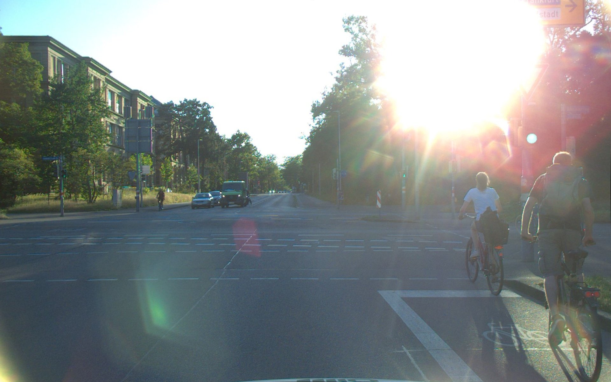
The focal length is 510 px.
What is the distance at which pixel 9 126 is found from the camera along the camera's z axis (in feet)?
147

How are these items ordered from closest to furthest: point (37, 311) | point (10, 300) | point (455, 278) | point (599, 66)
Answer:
1. point (37, 311)
2. point (10, 300)
3. point (455, 278)
4. point (599, 66)

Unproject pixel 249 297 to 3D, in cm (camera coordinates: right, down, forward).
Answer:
(-89, 152, 751)

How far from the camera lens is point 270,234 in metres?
17.6

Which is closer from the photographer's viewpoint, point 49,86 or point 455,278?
point 455,278

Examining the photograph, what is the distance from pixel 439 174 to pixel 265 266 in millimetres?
35590

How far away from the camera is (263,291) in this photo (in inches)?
303

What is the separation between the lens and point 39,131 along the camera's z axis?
146 ft

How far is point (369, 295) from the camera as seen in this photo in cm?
746

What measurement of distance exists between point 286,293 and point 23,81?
47.2 m

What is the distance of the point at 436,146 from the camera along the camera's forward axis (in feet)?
146

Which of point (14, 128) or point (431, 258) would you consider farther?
point (14, 128)

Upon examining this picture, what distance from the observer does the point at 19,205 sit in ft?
129

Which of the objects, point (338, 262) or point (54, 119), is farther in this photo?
point (54, 119)

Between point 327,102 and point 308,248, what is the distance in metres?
41.0

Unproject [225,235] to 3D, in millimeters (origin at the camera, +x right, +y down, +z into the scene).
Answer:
(-2885, 1525, 17484)

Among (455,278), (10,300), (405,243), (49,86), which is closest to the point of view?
(10,300)

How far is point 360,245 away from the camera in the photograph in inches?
549

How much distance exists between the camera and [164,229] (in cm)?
2027

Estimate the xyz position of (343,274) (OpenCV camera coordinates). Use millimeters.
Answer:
(598, 1510, 9385)

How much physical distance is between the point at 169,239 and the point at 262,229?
446 centimetres

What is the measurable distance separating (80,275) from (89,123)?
3882 cm

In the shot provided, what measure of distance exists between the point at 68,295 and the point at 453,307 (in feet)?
18.3
